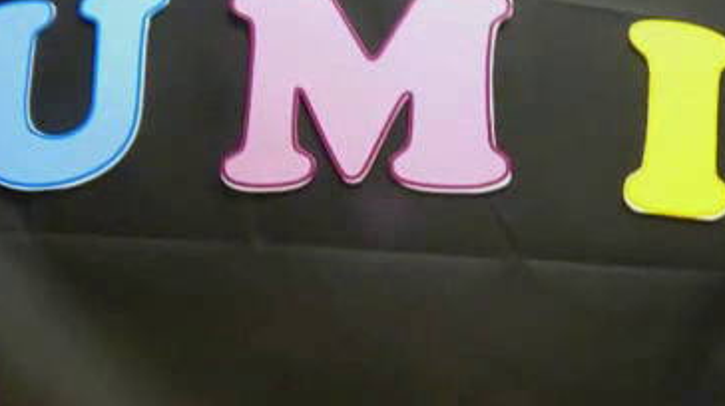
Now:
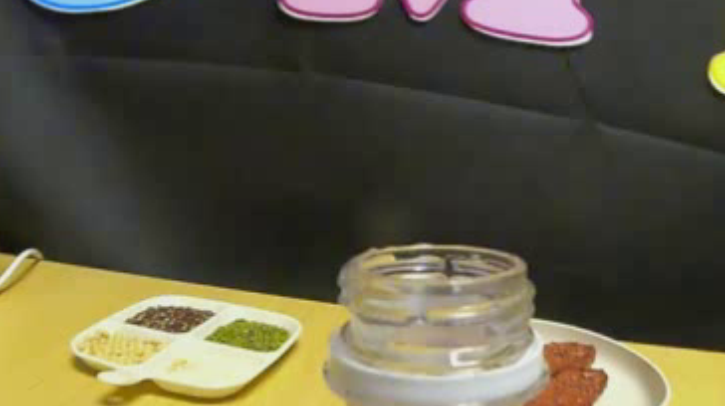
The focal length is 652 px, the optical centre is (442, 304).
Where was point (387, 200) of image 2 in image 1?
[340, 355]
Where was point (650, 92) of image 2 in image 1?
[570, 221]
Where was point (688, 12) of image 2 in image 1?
[598, 134]
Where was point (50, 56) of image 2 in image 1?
[13, 234]
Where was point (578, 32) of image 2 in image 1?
[498, 177]
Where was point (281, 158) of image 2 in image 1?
[242, 320]
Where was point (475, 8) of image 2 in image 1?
[401, 165]
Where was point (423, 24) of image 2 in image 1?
[355, 186]
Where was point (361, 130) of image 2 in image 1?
[310, 289]
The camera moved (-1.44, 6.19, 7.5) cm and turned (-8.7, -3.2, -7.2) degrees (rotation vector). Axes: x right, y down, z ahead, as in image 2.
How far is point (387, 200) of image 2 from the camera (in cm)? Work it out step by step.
Same point in image 1: (340, 355)
Lens distortion: too large to triangulate
Depth by eye ≈ 68.7 cm
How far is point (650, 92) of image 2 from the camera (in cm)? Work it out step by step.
Same point in image 1: (570, 221)
Lens distortion: too large to triangulate
Depth by eye ≈ 65.4 cm
